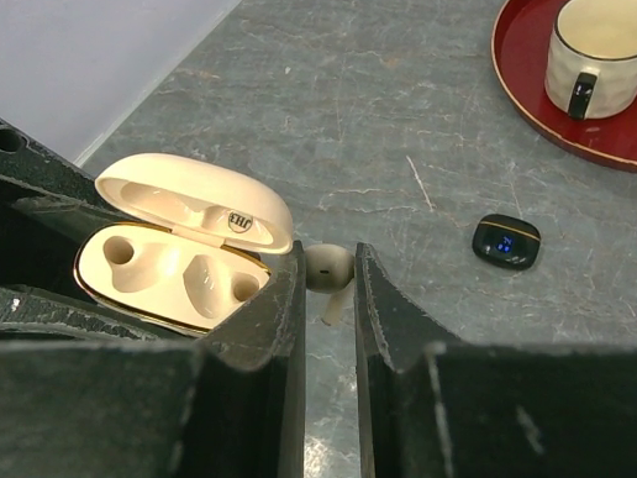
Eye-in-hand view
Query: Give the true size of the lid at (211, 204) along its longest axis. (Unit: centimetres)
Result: It's 5.0 centimeters long.
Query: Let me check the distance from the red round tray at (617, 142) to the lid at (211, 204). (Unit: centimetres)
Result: 43.6 centimeters
